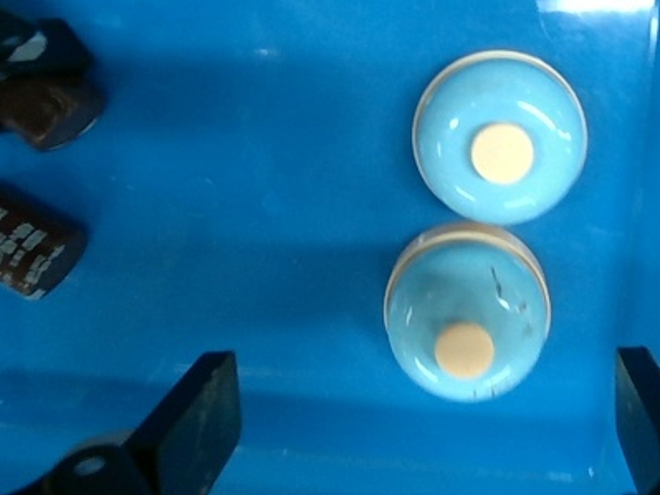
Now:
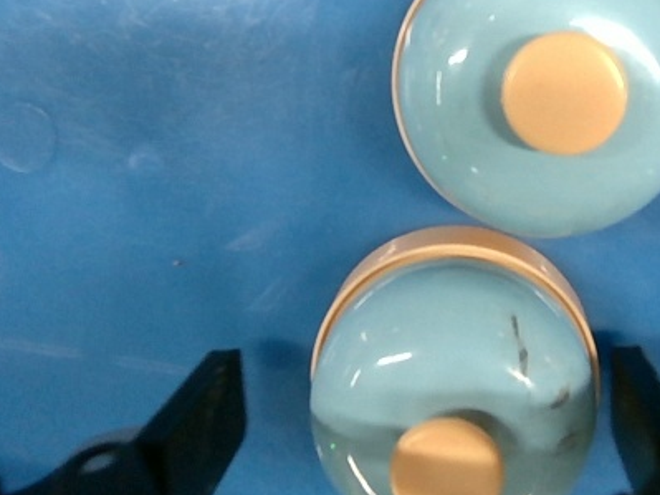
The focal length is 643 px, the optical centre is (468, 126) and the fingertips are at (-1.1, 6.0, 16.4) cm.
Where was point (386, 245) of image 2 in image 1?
[418, 237]
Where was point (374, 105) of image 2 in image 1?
[404, 156]
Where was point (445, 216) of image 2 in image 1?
[451, 216]
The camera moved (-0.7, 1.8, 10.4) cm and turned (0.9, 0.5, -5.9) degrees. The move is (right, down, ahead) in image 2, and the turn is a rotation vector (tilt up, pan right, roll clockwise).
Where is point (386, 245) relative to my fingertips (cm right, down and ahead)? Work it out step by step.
Same point in image 1: (418, 237)
Lens distortion: small, but the parallax is too slight for a reliable depth
Depth ≈ 15.0 cm
Right of the camera = (x - centre x) * depth / focal length = (386 - 468) * 15.0 / 643 = -1.9 cm
Down from the camera = (y - centre y) * depth / focal length = (245 - 126) * 15.0 / 643 = 2.8 cm
From the fingertips = (right, down, depth) - fingertips = (-1.9, 2.8, 15.0) - (-1.1, 6.0, 16.4) = (-0.8, -3.2, -1.4) cm
Between the fingers? no
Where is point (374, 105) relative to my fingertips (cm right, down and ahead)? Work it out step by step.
Same point in image 1: (404, 156)
Lens distortion: small
Corrected for the turn = (404, 156) rotated by (-0.9, -0.5, 5.9) degrees = (395, 159)
Shift in y = 159 - 105 = 54 px
Pixels from centre = 159 - 126 = 33 px
Depth = (focal length * move down - pixels from centre * move ahead) / shift = (643 * 1.8 - 33 * 10.4) / 54 = (1157.4 - 343.2) / 54 = 814.2 / 54 = 15.1 cm
Right of the camera = (x - centre x) * depth / focal length = (374 - 468) * 15.1 / 643 = -2.2 cm
Down from the camera = (y - centre y) * depth / focal length = (105 - 126) * 15.1 / 643 = -0.5 cm
From the fingertips = (right, down, depth) - fingertips = (-2.2, -0.5, 15.1) - (-1.1, 6.0, 16.4) = (-1.1, -6.5, -1.3) cm
Between the fingers? no
